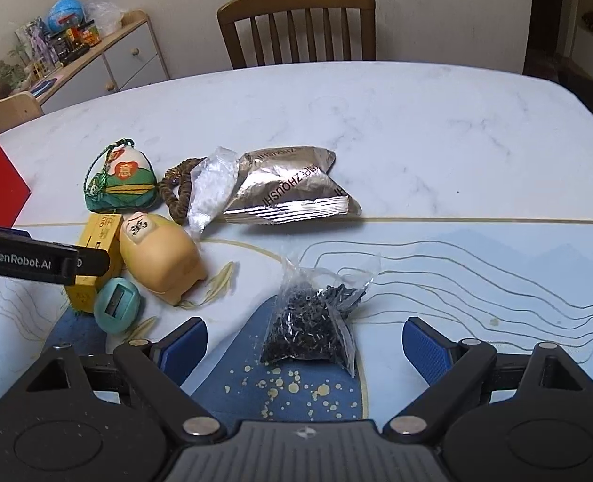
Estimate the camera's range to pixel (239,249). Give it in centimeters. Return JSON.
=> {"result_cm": 25.4}
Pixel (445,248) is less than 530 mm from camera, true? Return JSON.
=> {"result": true}
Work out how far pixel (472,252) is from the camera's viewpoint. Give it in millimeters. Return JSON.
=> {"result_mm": 221}
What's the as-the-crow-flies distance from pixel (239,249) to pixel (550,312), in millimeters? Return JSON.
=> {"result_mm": 221}
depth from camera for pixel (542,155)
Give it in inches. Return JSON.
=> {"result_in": 10.7}
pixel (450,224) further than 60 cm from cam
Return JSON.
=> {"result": false}
